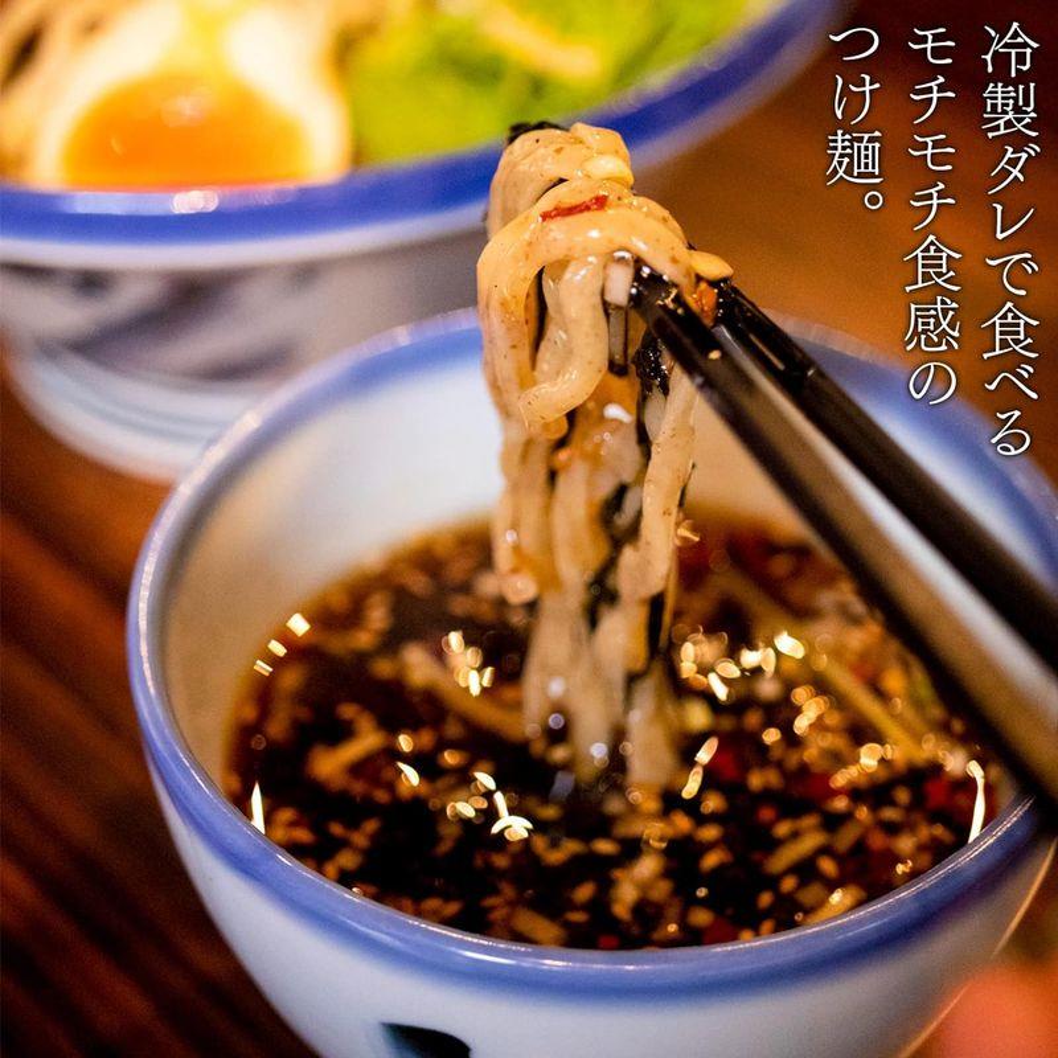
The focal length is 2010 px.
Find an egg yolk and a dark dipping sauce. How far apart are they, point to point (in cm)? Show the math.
Egg yolk: at (183, 135), depth ≈ 34.5 cm
Dark dipping sauce: at (606, 851), depth ≈ 22.3 cm
Difference across the image ≈ 12.4 cm
Depth difference = 34.5 - 22.3 = 12.2 cm
Distance = √(difference across the image² + depth difference²) = √(12.4² + 12.2²) = 17.4 cm
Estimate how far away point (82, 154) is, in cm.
34.5
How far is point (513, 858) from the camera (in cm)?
22.3
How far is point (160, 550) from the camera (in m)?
0.221
